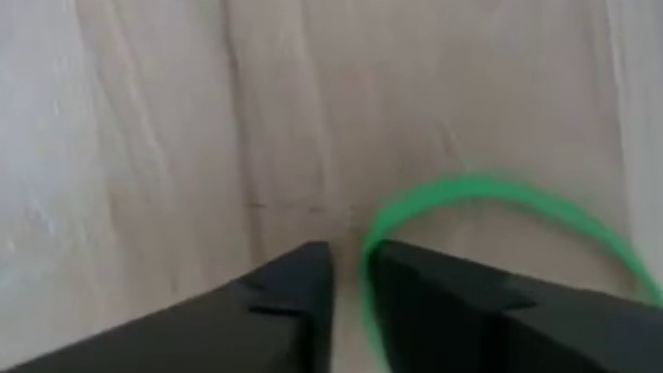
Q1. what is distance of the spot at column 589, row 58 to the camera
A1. 10.2 cm

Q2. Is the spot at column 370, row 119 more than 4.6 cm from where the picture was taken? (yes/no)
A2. Yes

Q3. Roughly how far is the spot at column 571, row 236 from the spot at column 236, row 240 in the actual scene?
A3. 5.7 cm

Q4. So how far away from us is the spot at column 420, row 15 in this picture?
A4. 9.9 cm

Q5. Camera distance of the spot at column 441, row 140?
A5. 10.2 cm

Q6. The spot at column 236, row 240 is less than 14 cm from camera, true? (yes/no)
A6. Yes

